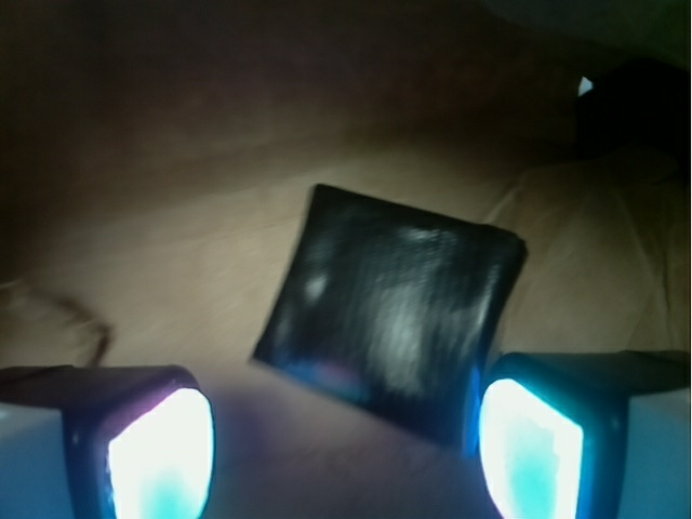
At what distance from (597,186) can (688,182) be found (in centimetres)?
2.1

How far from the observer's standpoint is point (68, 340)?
8.9cm

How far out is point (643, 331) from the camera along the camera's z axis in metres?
0.09

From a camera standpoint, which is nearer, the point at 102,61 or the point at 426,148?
the point at 102,61

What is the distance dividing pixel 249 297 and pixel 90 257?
4.6 centimetres

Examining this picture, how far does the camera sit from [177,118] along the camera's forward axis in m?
0.09

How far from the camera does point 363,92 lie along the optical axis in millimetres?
91

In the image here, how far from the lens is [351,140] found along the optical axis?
9.6cm

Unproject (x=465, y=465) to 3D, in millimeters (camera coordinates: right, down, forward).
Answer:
(33, 49, 84)

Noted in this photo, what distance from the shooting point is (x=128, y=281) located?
94 millimetres

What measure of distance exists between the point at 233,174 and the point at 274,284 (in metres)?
0.03

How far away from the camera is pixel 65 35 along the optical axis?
0.07 meters

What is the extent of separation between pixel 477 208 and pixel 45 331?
12.1cm

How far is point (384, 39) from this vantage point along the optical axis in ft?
0.27

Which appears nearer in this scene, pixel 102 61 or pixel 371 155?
pixel 102 61

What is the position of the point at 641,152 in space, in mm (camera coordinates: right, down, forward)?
(79, -28, 83)

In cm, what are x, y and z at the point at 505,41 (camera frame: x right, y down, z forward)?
(4.3, -5.5, 8.3)

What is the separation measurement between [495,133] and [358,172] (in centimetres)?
4.0

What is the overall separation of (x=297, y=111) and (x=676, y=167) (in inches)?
3.71

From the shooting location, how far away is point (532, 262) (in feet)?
0.30
